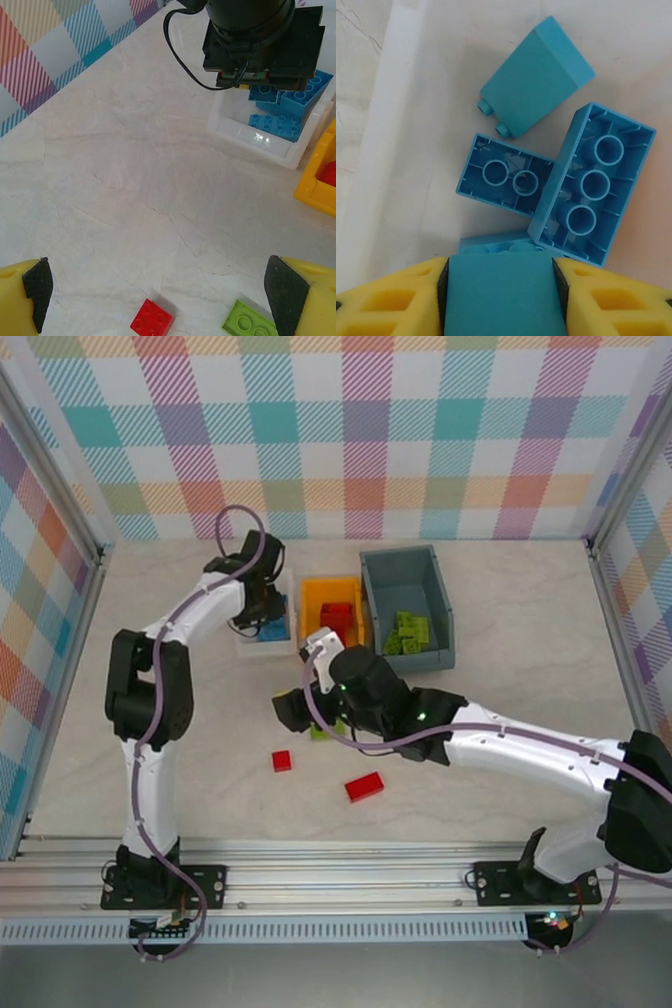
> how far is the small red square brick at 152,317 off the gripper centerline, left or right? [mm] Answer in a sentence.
Measured left/right from the fingertips, the small red square brick at 152,317 sits 3 mm left.
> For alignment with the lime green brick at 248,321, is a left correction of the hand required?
no
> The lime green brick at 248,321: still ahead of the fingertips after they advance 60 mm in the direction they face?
yes
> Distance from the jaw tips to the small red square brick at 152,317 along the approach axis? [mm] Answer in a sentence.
Ignoring sideways offset, the small red square brick at 152,317 is ahead of the fingertips along the approach axis by 110 mm.
